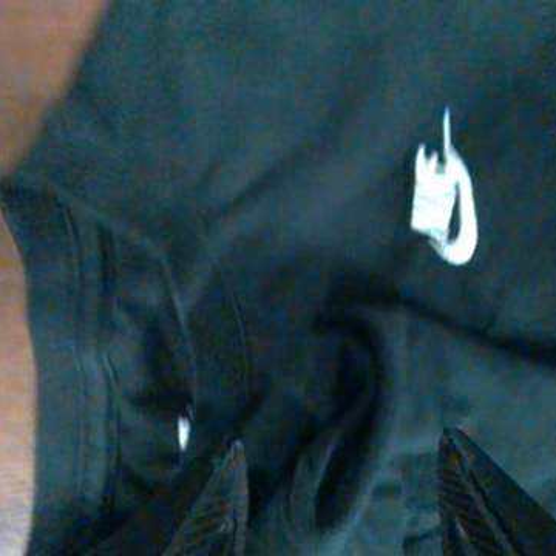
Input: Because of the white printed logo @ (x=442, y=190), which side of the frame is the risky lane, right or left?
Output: right
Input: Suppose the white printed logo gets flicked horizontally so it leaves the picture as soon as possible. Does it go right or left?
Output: right
